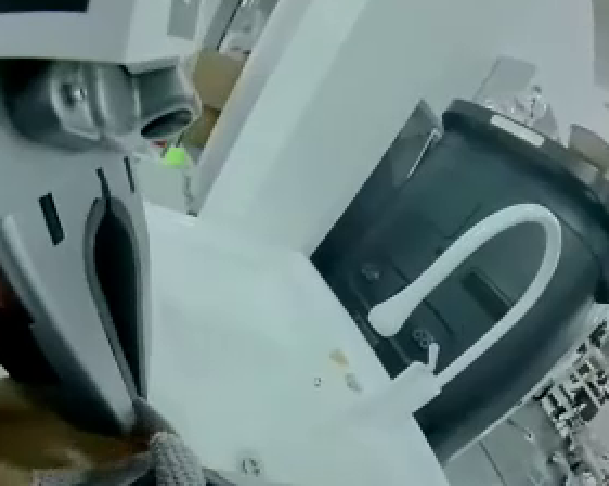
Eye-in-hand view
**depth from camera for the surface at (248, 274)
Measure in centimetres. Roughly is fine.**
67

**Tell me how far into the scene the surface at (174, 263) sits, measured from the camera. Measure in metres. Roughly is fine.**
0.56

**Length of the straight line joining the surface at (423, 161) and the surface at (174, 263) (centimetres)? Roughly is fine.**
69

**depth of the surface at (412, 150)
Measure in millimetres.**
1245

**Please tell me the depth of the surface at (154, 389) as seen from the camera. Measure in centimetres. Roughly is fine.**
44

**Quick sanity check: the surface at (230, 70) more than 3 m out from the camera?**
Nope.

